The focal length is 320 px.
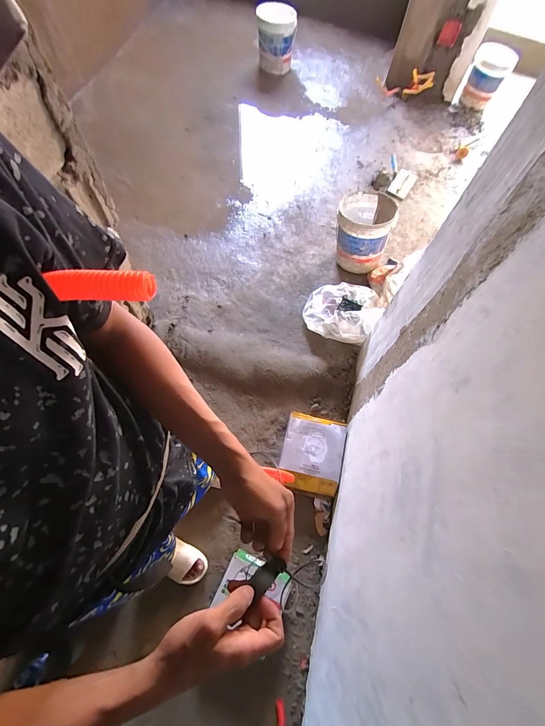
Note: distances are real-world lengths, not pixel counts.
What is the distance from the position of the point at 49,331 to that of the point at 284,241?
182.3cm

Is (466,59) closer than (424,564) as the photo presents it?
No

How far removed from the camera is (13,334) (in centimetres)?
20.5

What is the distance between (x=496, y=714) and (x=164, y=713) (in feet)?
3.944

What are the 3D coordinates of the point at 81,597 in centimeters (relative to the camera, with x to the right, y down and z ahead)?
(-22.0, 27.5, 37.7)

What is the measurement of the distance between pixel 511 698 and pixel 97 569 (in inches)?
18.80

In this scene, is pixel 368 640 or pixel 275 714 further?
pixel 275 714

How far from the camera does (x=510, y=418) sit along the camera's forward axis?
434mm

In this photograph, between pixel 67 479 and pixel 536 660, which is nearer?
pixel 67 479

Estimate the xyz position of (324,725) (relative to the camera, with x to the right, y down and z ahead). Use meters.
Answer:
(0.140, 0.966, 0.801)

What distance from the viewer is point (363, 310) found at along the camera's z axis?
4.704 ft

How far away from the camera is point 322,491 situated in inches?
49.63

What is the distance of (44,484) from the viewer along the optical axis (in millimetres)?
266

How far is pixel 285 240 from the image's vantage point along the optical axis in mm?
1901

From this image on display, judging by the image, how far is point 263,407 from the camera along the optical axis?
142.2cm

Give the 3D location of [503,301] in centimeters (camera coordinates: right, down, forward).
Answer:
(39.3, -10.2, 51.8)

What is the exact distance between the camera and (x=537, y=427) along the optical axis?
0.381 m

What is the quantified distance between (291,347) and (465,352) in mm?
1013

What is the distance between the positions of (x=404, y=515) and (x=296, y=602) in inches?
30.03

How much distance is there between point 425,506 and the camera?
595 millimetres

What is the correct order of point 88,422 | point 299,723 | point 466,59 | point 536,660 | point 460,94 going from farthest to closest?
point 460,94 → point 466,59 → point 299,723 → point 536,660 → point 88,422

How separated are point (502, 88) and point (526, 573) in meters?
2.707

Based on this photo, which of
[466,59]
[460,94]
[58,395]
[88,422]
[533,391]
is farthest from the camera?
[460,94]
